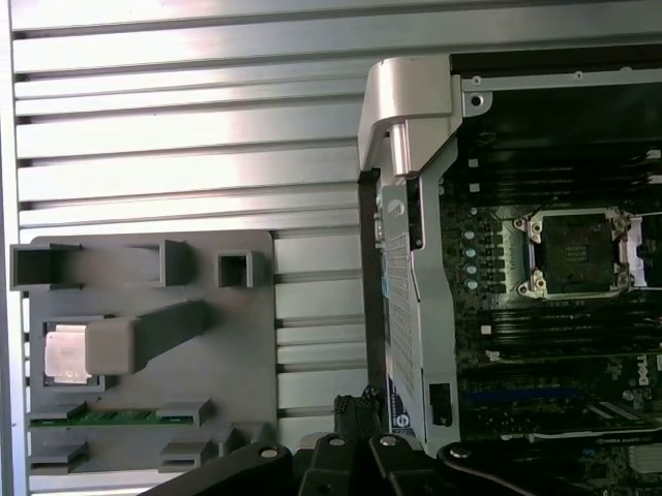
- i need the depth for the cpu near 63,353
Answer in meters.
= 0.345
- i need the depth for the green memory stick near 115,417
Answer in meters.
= 0.341
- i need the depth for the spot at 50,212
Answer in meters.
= 0.372
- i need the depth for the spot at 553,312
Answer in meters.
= 0.340
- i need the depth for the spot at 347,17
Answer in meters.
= 0.369
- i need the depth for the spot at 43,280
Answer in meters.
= 0.353
